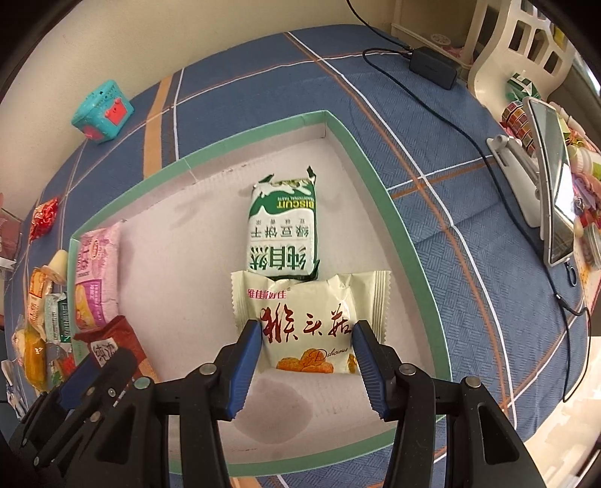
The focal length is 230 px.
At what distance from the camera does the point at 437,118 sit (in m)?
0.18

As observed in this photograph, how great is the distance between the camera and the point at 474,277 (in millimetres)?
140

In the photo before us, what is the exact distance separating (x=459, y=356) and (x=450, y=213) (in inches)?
4.26

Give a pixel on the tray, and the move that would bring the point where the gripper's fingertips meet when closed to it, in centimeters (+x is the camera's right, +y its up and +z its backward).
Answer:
(357, 152), offset (3.5, 11.4, -1.4)

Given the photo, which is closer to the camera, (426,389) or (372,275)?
(426,389)

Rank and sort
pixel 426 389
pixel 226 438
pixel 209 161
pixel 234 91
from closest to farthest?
1. pixel 426 389
2. pixel 226 438
3. pixel 209 161
4. pixel 234 91

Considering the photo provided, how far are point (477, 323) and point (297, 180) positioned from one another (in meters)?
0.16

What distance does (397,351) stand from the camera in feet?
0.43

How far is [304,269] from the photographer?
4.97 inches

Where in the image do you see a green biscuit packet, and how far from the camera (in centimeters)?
(283,233), 13.0 centimeters

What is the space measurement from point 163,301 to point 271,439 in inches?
5.04

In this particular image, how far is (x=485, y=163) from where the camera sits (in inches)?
6.23

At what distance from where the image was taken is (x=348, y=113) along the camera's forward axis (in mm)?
183

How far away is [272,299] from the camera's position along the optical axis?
4.72 inches

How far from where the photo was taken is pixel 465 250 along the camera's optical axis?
0.475ft

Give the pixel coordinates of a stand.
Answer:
(517, 182)

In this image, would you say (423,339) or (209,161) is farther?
(209,161)

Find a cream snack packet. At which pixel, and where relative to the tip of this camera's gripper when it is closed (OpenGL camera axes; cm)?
(311, 319), offset (0.2, 0.8, 1.3)

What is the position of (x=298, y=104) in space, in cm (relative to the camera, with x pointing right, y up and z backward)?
(-0.6, 15.9, -18.9)

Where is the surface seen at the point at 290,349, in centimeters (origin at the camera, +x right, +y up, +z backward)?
(-0.7, -4.4, -11.4)

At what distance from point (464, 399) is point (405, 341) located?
7.7 centimetres
